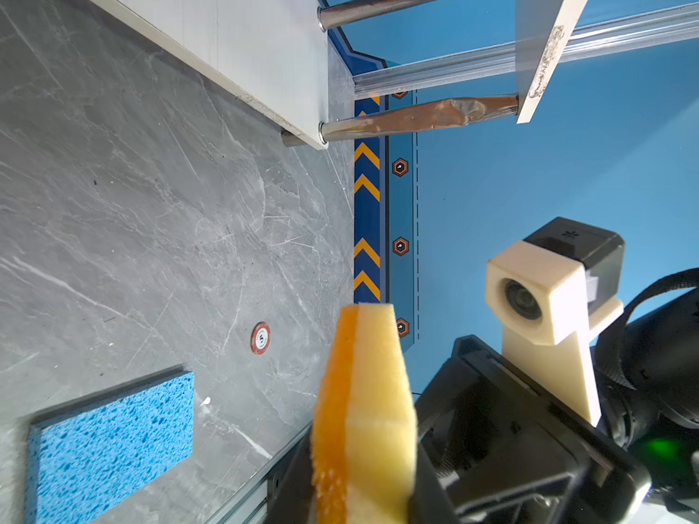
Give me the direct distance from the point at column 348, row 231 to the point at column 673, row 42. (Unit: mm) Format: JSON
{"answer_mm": 772}
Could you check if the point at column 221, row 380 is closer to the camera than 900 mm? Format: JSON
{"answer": true}
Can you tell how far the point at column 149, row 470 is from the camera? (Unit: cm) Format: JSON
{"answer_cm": 28.0}
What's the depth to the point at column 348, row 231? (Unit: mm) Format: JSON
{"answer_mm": 752}
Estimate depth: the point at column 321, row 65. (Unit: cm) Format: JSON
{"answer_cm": 46.9}
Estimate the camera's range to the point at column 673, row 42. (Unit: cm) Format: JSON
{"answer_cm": 61.7}
